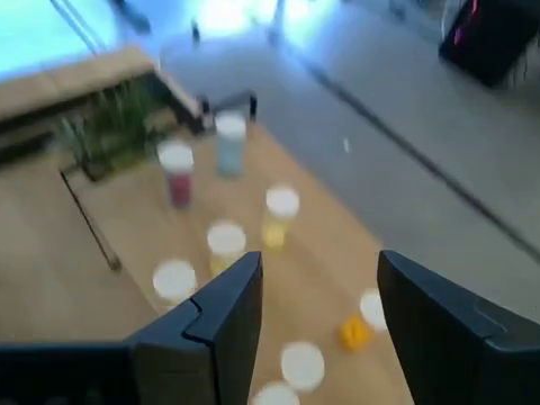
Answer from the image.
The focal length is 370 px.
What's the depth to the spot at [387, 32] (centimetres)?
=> 269.7 cm.
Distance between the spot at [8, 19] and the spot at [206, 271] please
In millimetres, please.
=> 2523 mm.
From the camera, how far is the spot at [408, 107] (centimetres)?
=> 216.8 cm.
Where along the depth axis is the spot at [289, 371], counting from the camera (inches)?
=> 8.3 in.
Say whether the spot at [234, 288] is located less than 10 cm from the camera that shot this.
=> Yes.
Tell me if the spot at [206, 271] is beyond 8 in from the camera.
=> Yes.
